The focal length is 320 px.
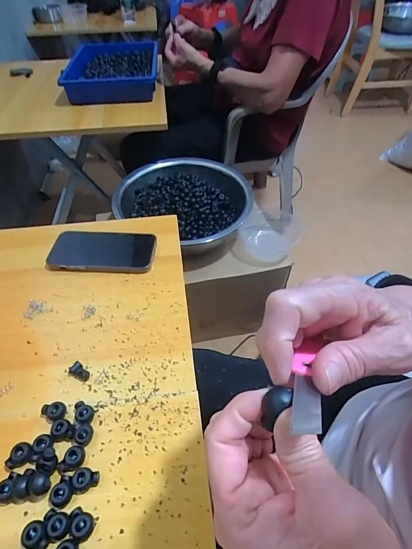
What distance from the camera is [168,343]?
365mm

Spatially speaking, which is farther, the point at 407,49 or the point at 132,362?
the point at 407,49

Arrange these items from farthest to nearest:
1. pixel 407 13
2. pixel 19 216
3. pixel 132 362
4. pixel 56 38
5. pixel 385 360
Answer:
pixel 407 13
pixel 56 38
pixel 19 216
pixel 132 362
pixel 385 360

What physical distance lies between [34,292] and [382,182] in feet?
5.12

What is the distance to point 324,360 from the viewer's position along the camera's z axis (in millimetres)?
166

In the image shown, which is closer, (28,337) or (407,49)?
(28,337)

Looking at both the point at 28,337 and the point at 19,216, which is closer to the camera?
the point at 28,337

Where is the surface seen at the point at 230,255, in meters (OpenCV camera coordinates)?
(0.059, -0.046, 0.791)

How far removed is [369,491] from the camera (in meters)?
0.23

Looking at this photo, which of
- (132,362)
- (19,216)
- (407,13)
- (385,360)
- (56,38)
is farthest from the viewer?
(407,13)

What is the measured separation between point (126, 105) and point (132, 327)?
2.297 ft

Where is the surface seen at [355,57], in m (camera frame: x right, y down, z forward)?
(0.927, -1.350, 2.067)

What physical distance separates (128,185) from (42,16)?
125.1 cm

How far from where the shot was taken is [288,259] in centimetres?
75.4

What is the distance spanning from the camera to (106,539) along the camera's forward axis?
0.24 meters

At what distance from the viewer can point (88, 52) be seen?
1.00 meters

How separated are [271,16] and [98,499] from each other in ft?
3.31

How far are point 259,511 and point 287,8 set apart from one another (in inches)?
36.84

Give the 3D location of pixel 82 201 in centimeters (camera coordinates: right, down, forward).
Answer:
(-50.5, -29.5, 129.6)

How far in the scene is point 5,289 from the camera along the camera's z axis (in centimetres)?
41.6

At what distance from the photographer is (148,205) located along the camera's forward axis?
816mm

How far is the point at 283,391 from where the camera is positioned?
0.520ft

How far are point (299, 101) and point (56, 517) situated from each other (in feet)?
3.23
